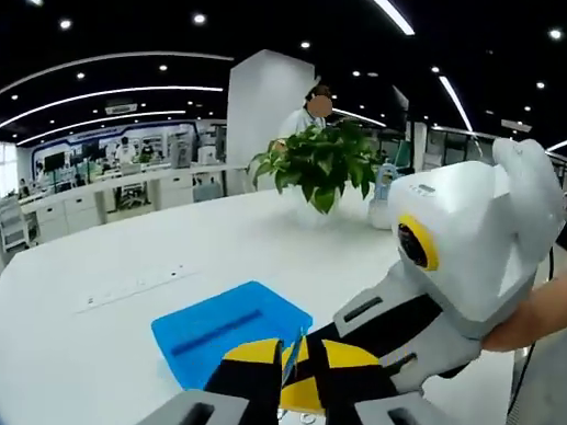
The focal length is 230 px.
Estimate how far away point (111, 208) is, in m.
3.163
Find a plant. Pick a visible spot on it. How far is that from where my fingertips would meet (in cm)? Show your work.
Where the fingertips would meet: at (308, 333), depth ≈ 11.6 cm
Plant: at (318, 160), depth ≈ 57.2 cm
Forward = object depth − fingertip depth = 57.2 − 11.6 = 45.6 cm
Right of the fingertips ≈ 3.8 cm
Down from the fingertips ≈ -22.7 cm
Distance = √(forward² + right² + down²) = √(45.6² + 3.8² + (-22.7)²) = 51.1 cm
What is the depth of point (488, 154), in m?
3.920
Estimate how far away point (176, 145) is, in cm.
260.3
